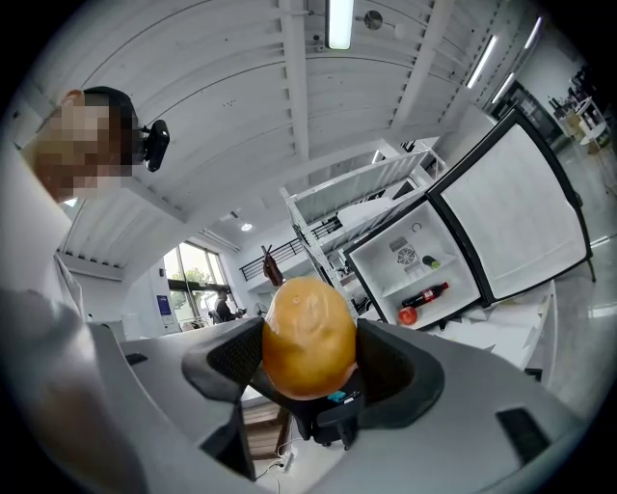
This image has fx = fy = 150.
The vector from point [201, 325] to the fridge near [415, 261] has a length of 4.2 metres.
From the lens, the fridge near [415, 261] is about 0.6 metres away.
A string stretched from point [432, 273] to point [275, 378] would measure 0.8 metres.
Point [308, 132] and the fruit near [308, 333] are 2.2 metres apart.
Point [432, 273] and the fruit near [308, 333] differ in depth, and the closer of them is the fruit near [308, 333].
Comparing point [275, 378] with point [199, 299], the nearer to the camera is point [275, 378].
